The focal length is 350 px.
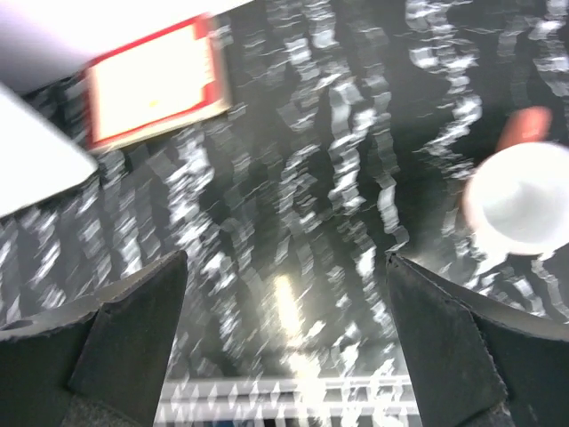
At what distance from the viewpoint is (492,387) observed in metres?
0.071

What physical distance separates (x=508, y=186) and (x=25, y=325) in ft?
1.036

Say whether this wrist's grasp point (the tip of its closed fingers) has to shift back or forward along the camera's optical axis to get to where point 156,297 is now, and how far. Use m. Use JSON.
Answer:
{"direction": "back", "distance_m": 0.033}

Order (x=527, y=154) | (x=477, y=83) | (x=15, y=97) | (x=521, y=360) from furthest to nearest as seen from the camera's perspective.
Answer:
(x=15, y=97), (x=477, y=83), (x=527, y=154), (x=521, y=360)

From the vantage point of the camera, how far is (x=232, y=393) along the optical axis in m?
0.441

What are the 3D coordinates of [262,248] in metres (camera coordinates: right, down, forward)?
(-0.031, 0.039, 0.431)

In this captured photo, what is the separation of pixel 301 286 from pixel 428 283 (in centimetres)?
31.9

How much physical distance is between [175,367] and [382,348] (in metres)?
0.276

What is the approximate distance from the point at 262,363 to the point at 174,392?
0.454ft

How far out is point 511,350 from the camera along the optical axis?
0.211 ft

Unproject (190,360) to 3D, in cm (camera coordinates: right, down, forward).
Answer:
(-13.0, 19.1, 46.2)

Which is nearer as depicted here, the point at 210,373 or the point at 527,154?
the point at 527,154

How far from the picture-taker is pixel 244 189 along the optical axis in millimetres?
437

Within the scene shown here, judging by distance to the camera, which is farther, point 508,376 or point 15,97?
point 15,97

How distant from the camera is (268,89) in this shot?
1.403 ft

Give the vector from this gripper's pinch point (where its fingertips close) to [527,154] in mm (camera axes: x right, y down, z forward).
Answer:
(181, -66, 108)

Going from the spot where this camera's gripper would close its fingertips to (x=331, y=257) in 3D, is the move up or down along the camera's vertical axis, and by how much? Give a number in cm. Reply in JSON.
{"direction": "down", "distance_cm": 2.7}

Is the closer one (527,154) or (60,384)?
(60,384)

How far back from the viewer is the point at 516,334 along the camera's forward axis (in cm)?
6.4

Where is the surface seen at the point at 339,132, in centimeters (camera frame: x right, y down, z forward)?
(5.9, -9.8, 40.2)

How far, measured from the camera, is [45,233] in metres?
0.535

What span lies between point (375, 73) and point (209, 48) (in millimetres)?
210

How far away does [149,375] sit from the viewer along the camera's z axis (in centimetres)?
11.1

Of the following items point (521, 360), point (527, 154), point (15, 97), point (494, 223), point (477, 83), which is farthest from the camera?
point (15, 97)

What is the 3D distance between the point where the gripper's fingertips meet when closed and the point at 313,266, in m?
0.268

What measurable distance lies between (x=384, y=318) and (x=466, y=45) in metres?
0.306

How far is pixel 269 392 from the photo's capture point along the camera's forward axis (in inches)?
16.76
